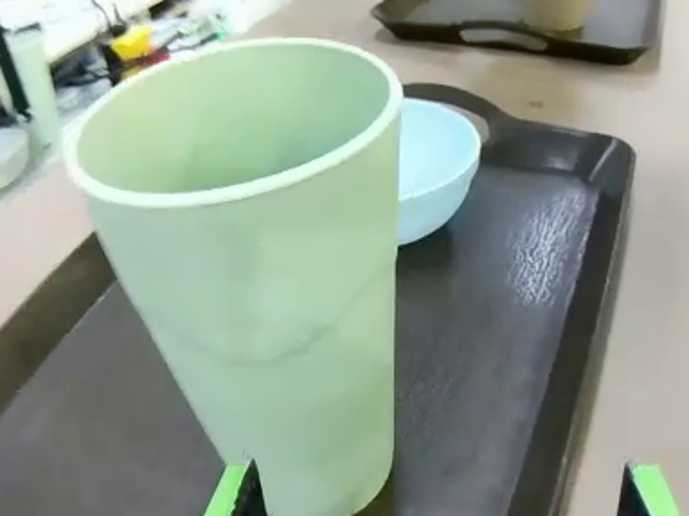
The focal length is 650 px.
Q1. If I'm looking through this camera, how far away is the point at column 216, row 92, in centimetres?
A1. 20cm

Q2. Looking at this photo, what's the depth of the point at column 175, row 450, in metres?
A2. 0.28m

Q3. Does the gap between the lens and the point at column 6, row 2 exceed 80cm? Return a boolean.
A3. true

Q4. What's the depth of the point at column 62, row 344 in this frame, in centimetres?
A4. 34cm

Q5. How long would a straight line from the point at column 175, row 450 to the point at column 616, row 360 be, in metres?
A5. 0.21m

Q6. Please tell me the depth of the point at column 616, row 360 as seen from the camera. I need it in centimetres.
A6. 29cm

